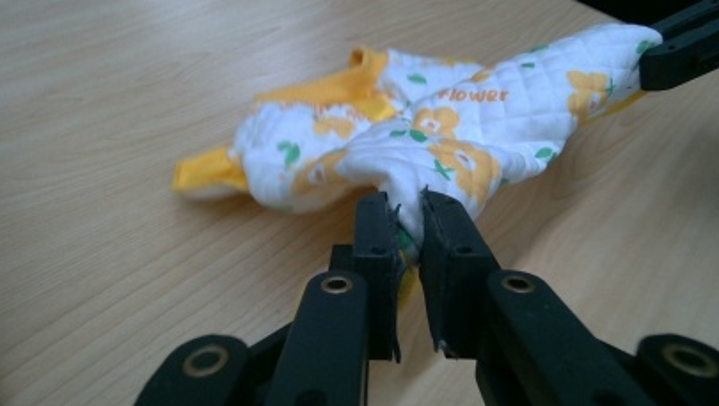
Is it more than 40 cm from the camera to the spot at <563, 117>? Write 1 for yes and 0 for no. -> 0
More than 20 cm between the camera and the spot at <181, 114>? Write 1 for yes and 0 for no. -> 1
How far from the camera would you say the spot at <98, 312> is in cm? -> Approximately 18.4 cm
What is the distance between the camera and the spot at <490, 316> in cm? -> Approximately 6.8 cm
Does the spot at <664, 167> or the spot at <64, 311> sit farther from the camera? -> The spot at <664, 167>
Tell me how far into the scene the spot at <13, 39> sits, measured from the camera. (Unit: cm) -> Approximately 30.7 cm
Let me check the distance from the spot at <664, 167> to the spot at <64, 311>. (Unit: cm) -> Approximately 38.4 cm
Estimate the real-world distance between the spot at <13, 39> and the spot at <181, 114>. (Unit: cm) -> Approximately 16.6 cm
